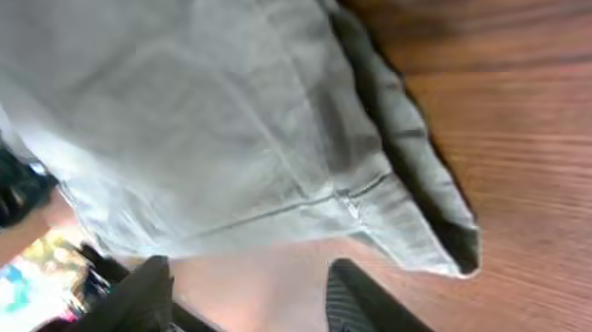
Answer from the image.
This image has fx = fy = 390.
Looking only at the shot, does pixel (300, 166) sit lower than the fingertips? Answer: no
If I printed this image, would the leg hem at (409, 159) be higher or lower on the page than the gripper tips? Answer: higher
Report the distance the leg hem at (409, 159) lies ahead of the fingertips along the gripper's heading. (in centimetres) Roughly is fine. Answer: around 4 centimeters
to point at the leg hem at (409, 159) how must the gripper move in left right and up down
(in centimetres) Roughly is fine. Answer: right by 5 centimeters, then up by 1 centimeter
